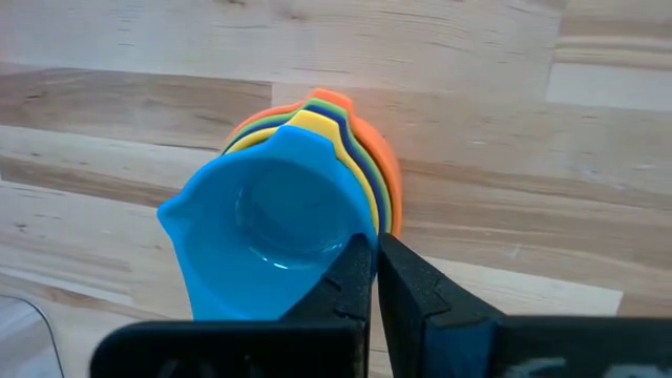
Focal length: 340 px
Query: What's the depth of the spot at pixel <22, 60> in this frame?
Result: approx. 23.0 cm
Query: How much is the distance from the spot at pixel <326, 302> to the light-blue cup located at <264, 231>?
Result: approx. 7.8 cm
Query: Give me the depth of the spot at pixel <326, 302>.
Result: approx. 6.3 cm
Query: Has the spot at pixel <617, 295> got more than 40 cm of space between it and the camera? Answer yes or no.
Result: no
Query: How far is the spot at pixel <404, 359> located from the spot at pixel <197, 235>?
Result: approx. 8.0 cm
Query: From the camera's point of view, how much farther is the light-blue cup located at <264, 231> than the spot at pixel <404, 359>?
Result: approx. 6.3 cm
